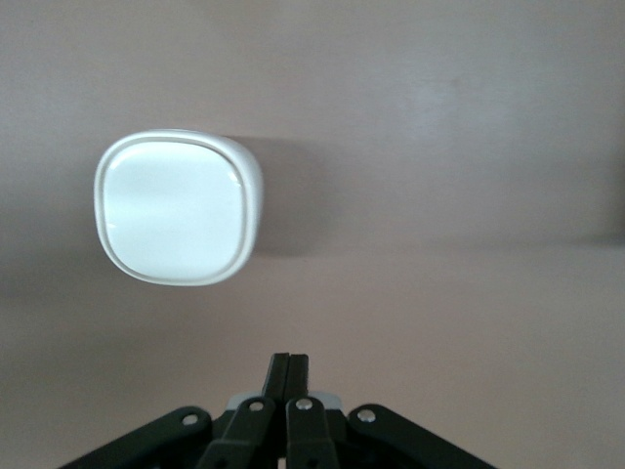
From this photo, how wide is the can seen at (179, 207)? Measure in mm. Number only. 140
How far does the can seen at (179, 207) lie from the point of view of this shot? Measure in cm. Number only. 31.4
